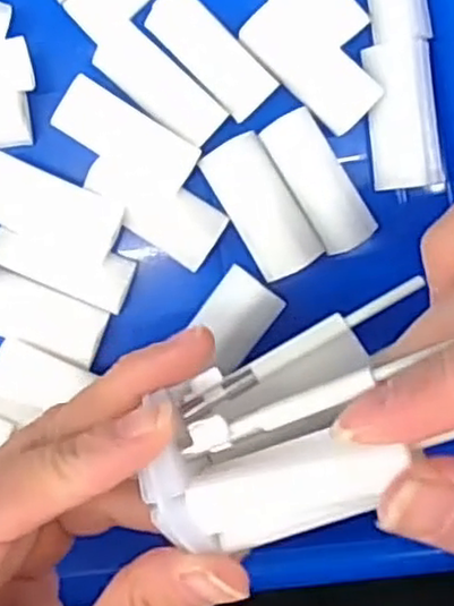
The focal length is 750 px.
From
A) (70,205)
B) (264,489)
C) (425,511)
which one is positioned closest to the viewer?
(425,511)

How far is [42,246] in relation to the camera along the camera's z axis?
0.23 metres

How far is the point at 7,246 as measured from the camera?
23.2cm

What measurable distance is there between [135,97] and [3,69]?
0.04m

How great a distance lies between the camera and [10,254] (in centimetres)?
23.2

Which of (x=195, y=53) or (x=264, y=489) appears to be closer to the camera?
(x=264, y=489)

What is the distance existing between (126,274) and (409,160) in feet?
0.31

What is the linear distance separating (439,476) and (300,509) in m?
0.03

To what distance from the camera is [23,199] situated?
23.0cm

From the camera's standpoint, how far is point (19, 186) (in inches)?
9.04

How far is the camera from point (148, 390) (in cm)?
17.6

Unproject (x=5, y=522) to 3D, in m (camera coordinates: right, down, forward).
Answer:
(-0.044, 0.044, 0.152)

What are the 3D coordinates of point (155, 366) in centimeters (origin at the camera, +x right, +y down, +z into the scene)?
(-1.7, 1.4, 17.6)

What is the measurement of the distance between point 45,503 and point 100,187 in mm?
108

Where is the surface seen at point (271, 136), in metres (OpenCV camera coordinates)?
(0.014, -0.053, 0.238)

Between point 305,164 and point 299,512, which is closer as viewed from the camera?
point 299,512

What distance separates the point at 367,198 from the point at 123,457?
0.418 feet

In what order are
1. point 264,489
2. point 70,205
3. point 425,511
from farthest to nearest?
point 70,205, point 264,489, point 425,511

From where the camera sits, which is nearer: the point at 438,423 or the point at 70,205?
the point at 438,423

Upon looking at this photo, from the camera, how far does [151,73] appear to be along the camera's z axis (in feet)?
0.77

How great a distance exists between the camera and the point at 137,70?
0.23 metres

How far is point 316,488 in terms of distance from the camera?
6.45 inches

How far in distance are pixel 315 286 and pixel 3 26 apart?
0.13 m
